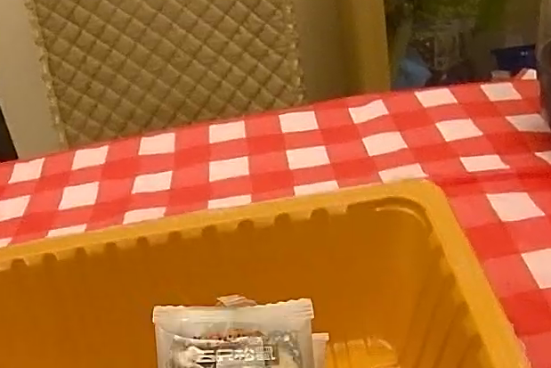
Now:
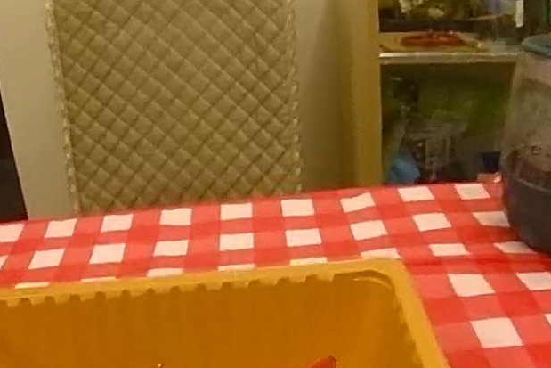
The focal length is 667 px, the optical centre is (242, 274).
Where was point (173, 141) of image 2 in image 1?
[160, 59]
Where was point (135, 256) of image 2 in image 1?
[111, 195]
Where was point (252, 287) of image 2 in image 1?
[251, 228]
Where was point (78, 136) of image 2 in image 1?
[57, 64]
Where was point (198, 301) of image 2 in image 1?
[176, 257]
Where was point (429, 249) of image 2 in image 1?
[460, 163]
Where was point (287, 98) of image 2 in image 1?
[279, 3]
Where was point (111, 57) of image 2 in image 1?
out of view
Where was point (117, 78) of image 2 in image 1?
out of view
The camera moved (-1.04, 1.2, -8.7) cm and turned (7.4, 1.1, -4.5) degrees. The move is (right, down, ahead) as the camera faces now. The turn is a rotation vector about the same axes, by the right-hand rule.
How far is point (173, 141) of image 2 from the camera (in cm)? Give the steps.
In image 1: (160, 59)
Lens distortion: too large to triangulate
Estimated depth: about 115.9 cm
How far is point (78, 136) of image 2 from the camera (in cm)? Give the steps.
In image 1: (57, 64)
Lens distortion: too large to triangulate
Estimated depth: about 114.3 cm
